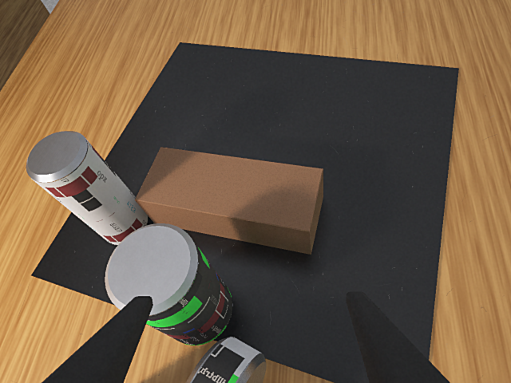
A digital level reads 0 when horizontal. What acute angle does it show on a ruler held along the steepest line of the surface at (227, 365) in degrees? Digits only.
32

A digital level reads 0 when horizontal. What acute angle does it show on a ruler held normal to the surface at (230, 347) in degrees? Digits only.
36

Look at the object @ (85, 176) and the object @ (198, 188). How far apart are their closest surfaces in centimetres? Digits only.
0.7

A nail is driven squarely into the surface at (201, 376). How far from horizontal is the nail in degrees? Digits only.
78

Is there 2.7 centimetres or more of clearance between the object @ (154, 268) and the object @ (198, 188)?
Yes.

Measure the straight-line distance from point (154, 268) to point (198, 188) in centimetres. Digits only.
12.5

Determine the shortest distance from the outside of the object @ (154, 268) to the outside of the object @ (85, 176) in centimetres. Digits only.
7.4

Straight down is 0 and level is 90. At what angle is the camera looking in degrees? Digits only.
33

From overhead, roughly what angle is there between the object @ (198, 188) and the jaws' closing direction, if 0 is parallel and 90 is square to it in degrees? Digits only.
16

